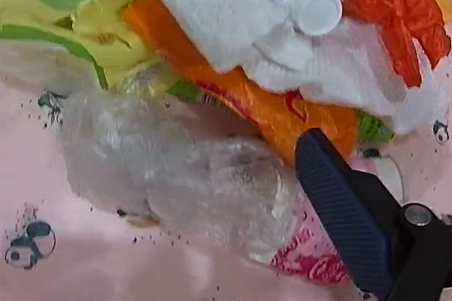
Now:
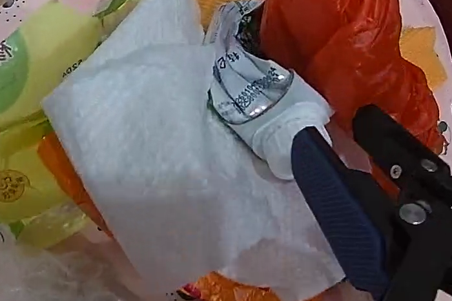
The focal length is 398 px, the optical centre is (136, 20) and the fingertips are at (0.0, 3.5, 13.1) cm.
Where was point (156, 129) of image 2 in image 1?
out of view
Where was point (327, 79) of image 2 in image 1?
out of view
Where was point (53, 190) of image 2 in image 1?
[135, 44]
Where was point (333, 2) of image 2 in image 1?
out of view
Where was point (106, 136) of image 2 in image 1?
out of view
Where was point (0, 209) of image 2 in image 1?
[93, 53]
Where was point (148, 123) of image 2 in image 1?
out of view
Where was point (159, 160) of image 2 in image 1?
out of view
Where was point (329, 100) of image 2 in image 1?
out of view
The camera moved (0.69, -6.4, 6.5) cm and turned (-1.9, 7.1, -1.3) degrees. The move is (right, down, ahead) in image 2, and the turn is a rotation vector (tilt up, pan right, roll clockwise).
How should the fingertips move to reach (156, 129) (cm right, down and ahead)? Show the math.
In image 1: out of view, so can't triangulate
Estimated depth ≈ 12.6 cm
Right of the camera ≈ 0.7 cm
Down from the camera ≈ 3.6 cm
From the fingertips = (right, down, depth) - fingertips = (0.7, 3.6, 12.6) - (0.0, 3.5, 13.1) = (0.7, 0.1, -0.5) cm
Is that point where the fingertips would close? yes
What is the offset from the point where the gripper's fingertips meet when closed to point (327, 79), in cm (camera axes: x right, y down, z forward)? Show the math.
In image 1: out of view, so can't triangulate
Estimated depth ≈ 15.2 cm
Right of the camera ≈ 8.0 cm
Down from the camera ≈ 2.5 cm
From the fingertips = (right, down, depth) - fingertips = (8.0, 2.5, 15.2) - (0.0, 3.5, 13.1) = (8.0, -1.0, 2.1) cm
Is that point where the fingertips would close? no
